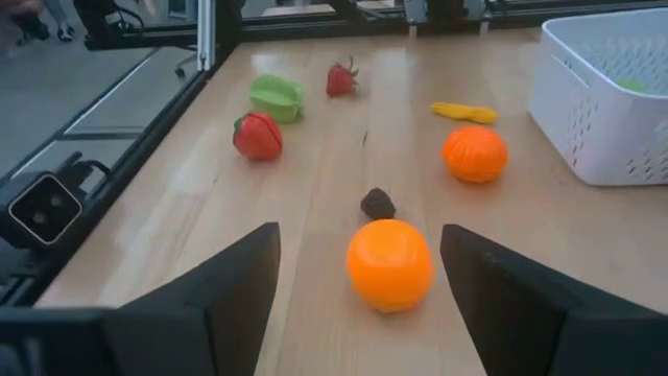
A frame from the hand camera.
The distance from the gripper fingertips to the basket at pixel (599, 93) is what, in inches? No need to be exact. I estimate 9in.
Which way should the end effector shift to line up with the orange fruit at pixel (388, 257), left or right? Right.
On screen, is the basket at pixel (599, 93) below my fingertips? No.
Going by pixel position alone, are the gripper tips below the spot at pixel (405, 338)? No.
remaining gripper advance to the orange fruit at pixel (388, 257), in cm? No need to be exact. Approx. 7cm.
